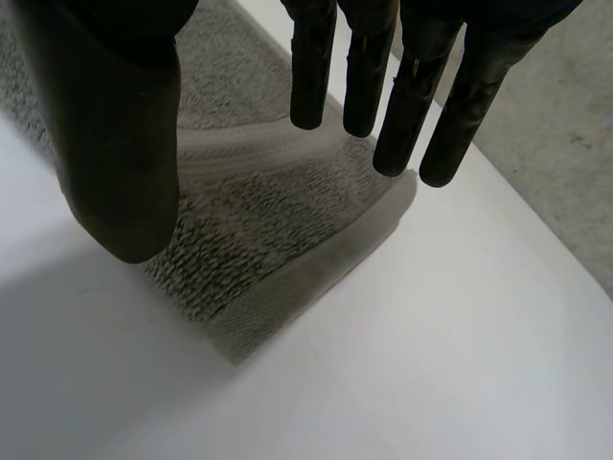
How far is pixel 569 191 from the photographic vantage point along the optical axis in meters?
0.564

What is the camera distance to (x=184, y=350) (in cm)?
14.0

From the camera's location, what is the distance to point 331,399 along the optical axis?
0.167 meters

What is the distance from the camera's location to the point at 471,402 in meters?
0.224

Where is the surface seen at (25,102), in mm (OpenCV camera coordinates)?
(-118, -53, 159)

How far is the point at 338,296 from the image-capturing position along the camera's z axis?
206 millimetres

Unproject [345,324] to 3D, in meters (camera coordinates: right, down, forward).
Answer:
(0.022, 0.051, 0.197)

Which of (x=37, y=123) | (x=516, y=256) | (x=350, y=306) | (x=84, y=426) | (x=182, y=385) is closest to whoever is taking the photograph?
(x=84, y=426)

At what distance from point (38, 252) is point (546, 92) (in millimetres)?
634

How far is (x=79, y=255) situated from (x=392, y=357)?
0.159 meters

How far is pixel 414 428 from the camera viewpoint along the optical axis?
0.186 meters

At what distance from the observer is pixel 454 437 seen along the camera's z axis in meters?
0.199

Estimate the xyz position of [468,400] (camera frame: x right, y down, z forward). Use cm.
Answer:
(9.9, 10.4, 22.4)

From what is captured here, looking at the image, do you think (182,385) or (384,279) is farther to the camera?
(384,279)

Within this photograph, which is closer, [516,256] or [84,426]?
[84,426]

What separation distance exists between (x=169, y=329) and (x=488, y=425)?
0.196 m

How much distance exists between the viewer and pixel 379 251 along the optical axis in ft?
0.830

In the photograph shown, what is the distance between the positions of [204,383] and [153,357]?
2.1 centimetres

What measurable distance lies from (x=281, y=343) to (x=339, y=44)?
1.485 feet

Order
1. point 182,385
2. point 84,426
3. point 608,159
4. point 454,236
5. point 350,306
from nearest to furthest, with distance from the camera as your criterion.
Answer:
point 84,426, point 182,385, point 350,306, point 454,236, point 608,159

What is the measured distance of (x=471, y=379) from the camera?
237 mm

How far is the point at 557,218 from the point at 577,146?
0.112 m

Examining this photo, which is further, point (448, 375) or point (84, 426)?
point (448, 375)
